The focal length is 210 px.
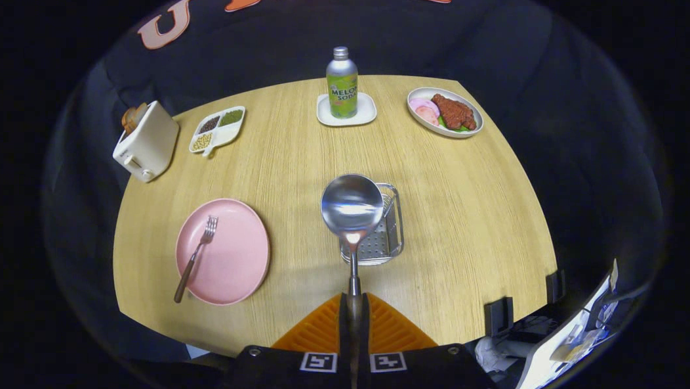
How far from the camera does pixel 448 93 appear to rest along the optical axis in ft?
1.51

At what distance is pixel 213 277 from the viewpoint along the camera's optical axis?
0.29 meters

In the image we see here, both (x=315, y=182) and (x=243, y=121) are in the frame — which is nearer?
(x=315, y=182)

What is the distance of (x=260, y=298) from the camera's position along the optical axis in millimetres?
287

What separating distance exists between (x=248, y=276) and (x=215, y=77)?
758mm

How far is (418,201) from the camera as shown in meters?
0.34

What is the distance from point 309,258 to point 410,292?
0.17 m

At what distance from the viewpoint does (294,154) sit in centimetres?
41.7

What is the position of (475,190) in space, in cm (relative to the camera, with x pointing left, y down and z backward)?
(-24.0, -1.3, -34.6)

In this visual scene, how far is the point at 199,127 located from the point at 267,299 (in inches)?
21.17

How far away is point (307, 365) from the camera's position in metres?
0.05

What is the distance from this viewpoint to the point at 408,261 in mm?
299

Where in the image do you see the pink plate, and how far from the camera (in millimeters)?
(238,259), 312 millimeters

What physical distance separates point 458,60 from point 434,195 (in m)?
0.64

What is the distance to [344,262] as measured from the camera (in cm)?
30.8

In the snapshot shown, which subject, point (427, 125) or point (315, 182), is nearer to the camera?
point (315, 182)

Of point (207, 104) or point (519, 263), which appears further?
point (207, 104)

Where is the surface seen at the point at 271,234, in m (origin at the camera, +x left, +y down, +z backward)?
(0.123, 0.074, -0.338)
